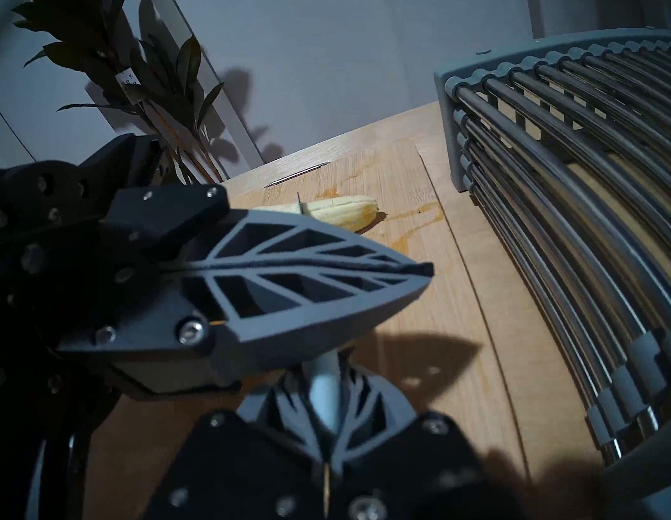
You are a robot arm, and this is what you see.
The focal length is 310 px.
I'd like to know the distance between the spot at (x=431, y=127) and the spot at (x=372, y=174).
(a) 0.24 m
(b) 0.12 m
(b)
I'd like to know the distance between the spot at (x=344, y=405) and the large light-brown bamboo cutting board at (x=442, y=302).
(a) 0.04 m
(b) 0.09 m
(b)
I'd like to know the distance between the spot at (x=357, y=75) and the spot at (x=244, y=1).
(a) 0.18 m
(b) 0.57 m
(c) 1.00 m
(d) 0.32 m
(b)
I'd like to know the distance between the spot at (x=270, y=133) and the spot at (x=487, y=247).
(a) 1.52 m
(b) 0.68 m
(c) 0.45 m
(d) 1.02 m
(a)
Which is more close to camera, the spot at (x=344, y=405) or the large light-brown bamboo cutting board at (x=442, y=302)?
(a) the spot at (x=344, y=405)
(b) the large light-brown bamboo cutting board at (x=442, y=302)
(a)
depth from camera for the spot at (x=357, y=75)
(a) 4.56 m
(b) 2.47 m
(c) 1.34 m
(c)
